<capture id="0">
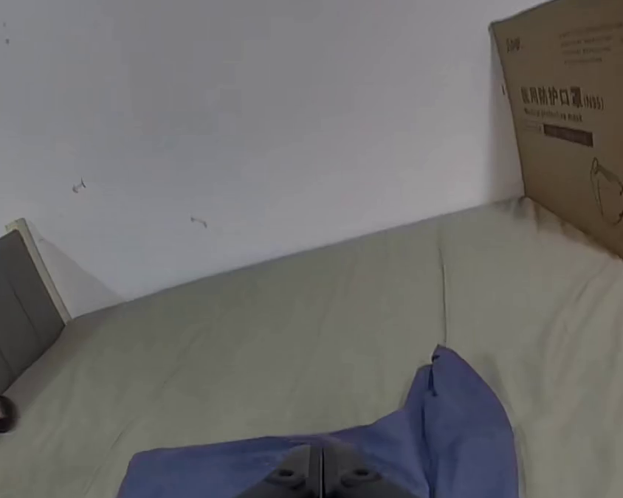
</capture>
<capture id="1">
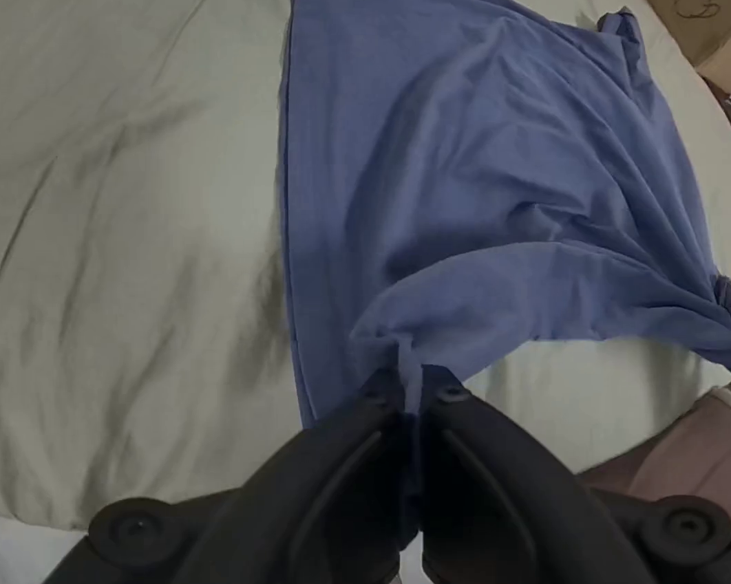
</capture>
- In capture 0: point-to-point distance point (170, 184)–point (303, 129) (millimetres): 407
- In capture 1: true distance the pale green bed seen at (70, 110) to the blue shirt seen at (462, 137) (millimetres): 270
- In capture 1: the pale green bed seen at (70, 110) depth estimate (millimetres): 185
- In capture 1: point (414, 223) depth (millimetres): 227
